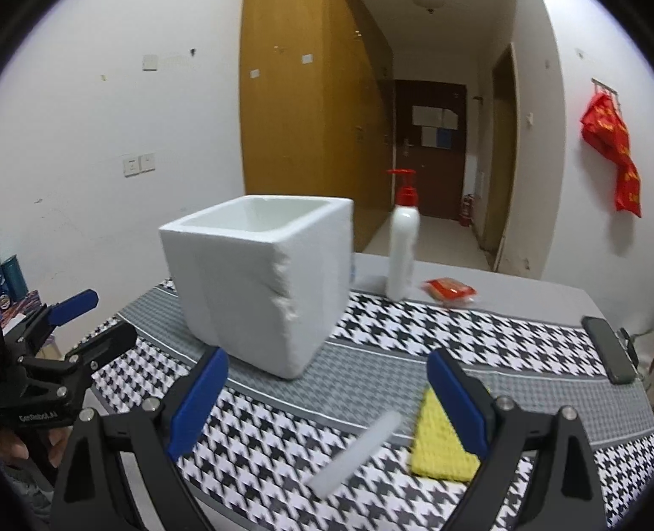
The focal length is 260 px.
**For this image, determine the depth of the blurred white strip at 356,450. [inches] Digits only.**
7.4

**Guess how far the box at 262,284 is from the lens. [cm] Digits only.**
21.7

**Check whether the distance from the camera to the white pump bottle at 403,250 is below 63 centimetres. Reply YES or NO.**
YES

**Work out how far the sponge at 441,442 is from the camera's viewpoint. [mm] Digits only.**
174

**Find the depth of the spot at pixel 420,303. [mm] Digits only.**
396

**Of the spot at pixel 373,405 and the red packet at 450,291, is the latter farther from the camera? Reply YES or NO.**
YES

